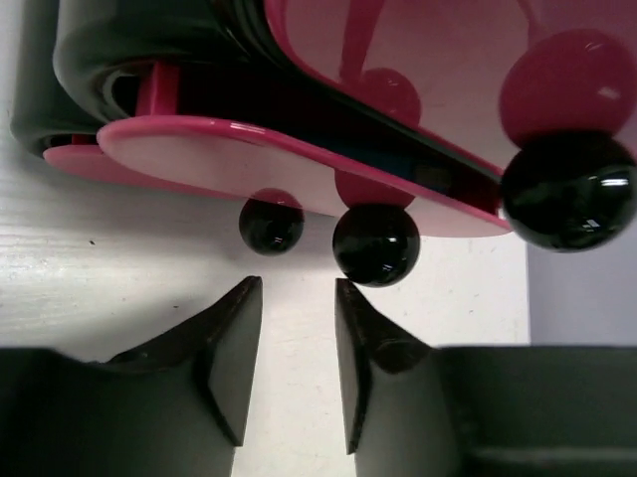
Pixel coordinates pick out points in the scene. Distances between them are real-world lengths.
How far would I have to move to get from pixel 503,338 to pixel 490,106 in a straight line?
45.9 centimeters
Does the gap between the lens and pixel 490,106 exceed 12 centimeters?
no
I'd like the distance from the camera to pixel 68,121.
10.5 centimeters
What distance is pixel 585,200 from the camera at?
8.4 centimeters
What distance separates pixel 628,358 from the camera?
3.4 centimeters
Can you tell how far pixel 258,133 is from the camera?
7.3 centimeters
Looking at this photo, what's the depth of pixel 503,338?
47.1 centimeters
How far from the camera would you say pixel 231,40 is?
6.2 centimeters
